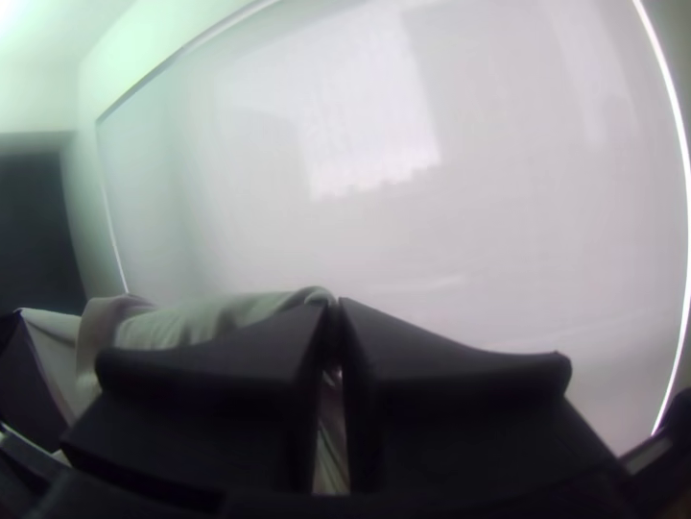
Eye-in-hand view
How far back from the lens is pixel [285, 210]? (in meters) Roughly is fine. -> approximately 0.80 m
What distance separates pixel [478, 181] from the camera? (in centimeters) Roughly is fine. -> approximately 62 cm
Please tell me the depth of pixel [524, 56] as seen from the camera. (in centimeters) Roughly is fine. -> approximately 51 cm
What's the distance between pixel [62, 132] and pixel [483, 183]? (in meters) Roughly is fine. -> approximately 1.98 m
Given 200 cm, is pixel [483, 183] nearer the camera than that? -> yes
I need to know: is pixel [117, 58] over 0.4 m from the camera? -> yes
